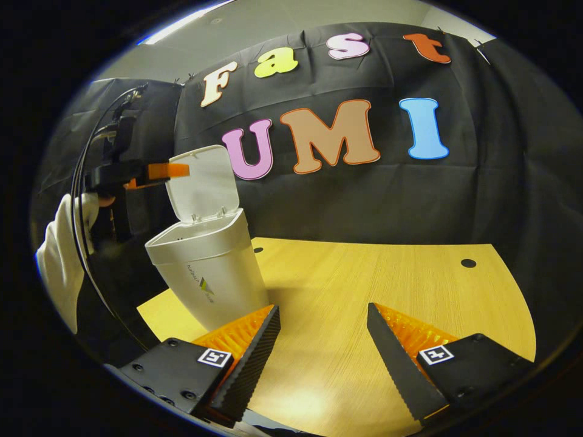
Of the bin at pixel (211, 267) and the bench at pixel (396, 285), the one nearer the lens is the bin.
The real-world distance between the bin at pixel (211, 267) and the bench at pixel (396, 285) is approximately 437 millimeters.
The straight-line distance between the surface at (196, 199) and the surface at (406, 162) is 676 millimeters.
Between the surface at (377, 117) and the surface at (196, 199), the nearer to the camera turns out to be the surface at (196, 199).
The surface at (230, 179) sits 474 millimeters from the camera.
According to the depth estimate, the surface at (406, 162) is 598 millimeters from the camera.
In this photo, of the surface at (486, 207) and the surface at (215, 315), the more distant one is the surface at (486, 207).
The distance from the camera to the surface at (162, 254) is 275 millimeters.
